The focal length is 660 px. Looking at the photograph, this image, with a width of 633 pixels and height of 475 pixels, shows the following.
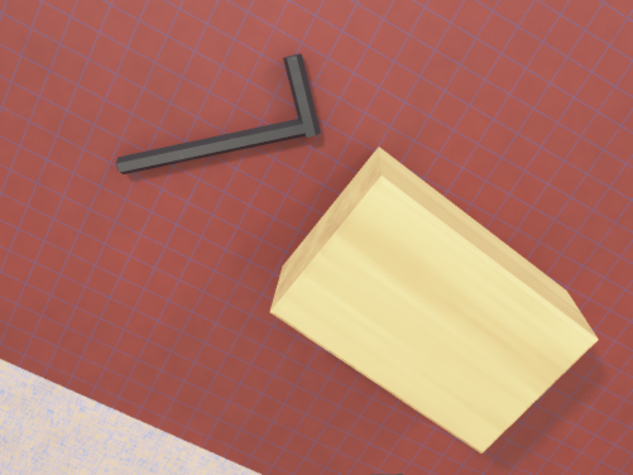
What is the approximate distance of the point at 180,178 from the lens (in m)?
0.214

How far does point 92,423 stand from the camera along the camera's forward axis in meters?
1.191

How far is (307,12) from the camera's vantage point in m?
0.193

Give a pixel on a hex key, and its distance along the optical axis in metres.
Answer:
(238, 138), 0.203 metres

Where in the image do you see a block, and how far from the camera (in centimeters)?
(430, 305), 18.5 centimeters

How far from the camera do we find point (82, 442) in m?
1.208

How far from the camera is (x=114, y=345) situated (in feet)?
0.780

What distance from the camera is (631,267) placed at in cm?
21.4

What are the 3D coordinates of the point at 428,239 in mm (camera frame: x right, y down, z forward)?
(31, 0, 178)

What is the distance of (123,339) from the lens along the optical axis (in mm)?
237

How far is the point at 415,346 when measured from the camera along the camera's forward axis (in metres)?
0.191

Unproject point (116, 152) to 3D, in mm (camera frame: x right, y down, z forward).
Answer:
(-62, -27, 212)
